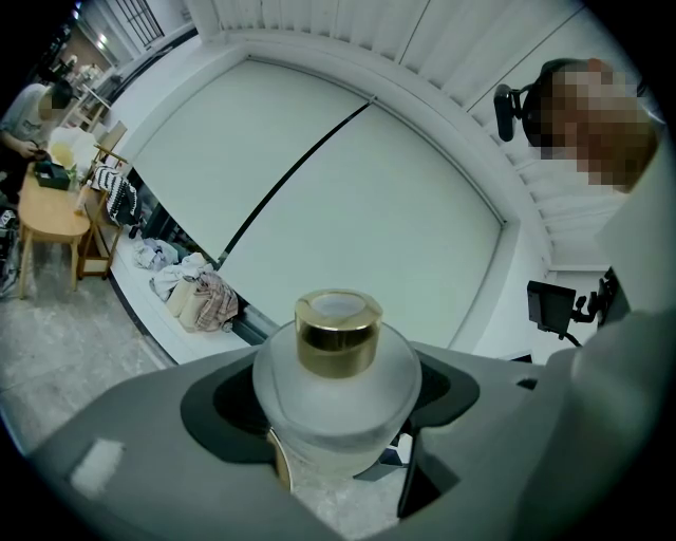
* **the spot at column 444, row 236 depth estimate:** 111.4 cm.
* **the spot at column 281, row 170 depth estimate:** 97.6 cm.
* **the spot at column 249, row 306 depth estimate:** 124.5 cm.
* **the spot at column 224, row 182 depth estimate:** 92.5 cm.
